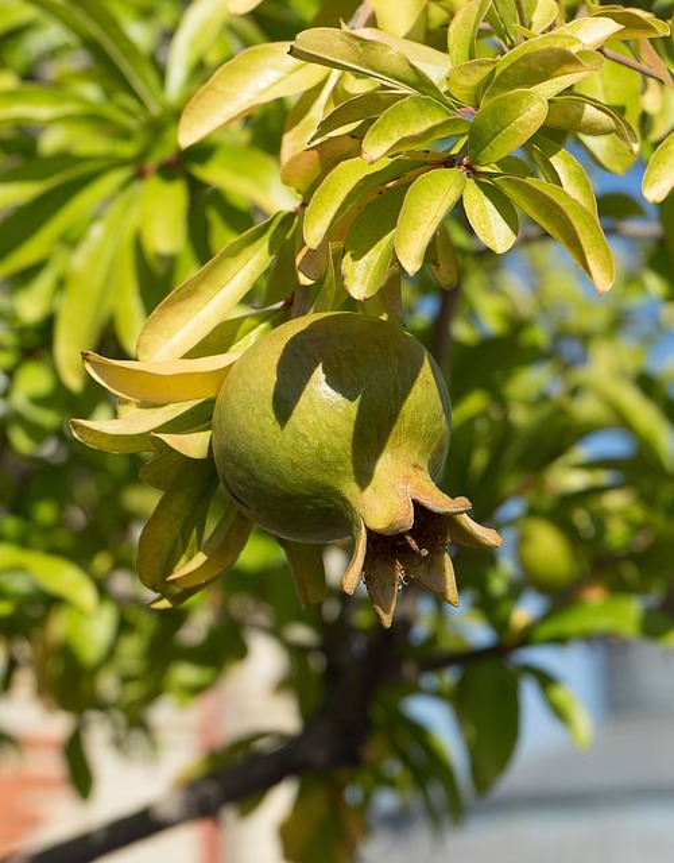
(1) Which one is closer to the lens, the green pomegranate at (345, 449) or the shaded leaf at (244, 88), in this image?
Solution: green pomegranate
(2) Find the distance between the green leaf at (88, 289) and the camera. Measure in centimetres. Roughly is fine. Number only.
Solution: 70
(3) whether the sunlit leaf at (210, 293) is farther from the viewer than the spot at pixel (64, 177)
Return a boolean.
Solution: False
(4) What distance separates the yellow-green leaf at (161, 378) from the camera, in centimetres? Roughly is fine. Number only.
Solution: 47
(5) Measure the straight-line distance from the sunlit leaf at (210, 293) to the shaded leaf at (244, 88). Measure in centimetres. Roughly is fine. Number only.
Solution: 7
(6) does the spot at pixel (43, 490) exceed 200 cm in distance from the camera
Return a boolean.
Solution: False
